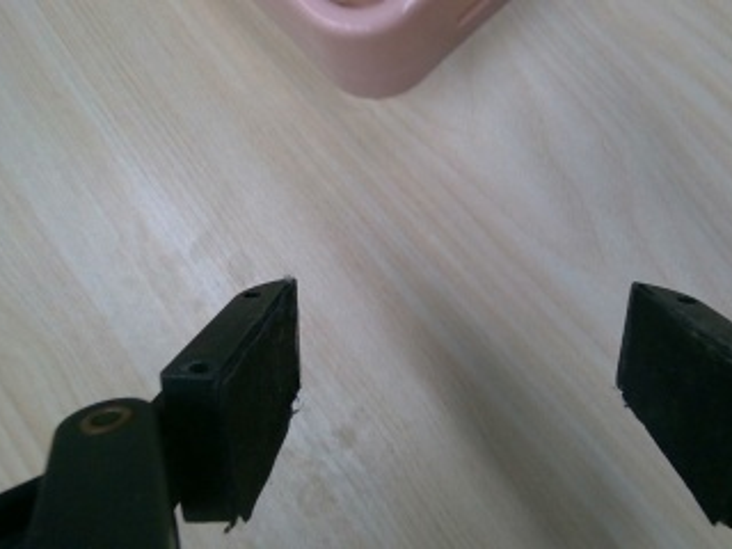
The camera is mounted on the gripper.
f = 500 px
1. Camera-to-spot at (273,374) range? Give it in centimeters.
Close to 8.4 centimeters.
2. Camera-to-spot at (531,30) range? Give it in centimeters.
Close to 15.0 centimeters.
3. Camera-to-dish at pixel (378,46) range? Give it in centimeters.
Close to 13.1 centimeters.
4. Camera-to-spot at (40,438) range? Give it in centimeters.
Close to 16.7 centimeters.
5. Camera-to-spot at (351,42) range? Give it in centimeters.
Close to 13.0 centimeters.
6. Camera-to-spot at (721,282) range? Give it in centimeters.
Close to 13.3 centimeters.
